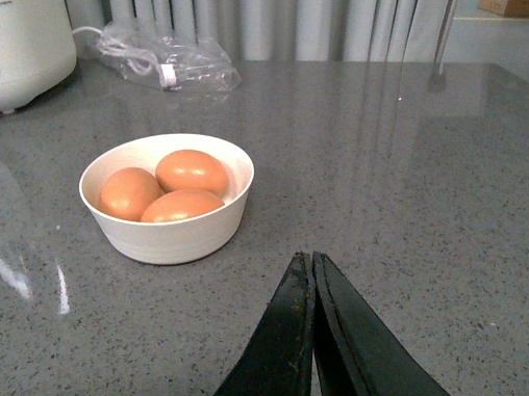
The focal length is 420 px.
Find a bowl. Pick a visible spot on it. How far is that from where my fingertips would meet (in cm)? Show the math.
Where the fingertips would meet: at (299, 265), depth ≈ 10.0 cm
Bowl: at (175, 242), depth ≈ 25.2 cm
Ahead = object depth - fingertip depth = 25.2 - 10.0 = 15.2 cm
Right of the fingertips ≈ -6.4 cm
Down from the fingertips ≈ 2.0 cm
Straight-line distance = √(ahead² + right² + down²) = √(15.2² + (-6.4)² + 2.0²) = 16.6 cm
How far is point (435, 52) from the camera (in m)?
0.72
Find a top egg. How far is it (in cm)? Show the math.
Position in the image: (184, 169)
Edges: (156, 168), (227, 175)
Span in pixels = √((227 - 156)² + (175 - 168)²) = 71 px
True span ≈ 5.4 cm
Distance = focal length × true span / span in pixels = 420 × 5.4 / 71 = 31.9 cm
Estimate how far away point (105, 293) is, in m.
0.25
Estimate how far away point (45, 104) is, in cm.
51.4
